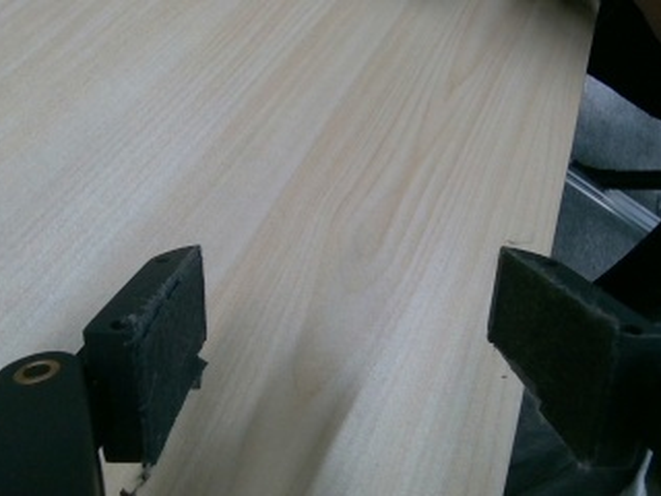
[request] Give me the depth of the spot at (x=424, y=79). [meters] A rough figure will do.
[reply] about 0.21m
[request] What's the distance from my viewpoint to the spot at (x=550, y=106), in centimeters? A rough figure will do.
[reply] about 23cm
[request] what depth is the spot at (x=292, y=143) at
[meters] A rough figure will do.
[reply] about 0.16m
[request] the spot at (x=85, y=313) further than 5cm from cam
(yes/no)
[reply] yes
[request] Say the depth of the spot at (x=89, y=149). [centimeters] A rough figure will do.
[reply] about 14cm
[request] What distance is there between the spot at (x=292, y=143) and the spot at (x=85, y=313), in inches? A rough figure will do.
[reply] about 4in
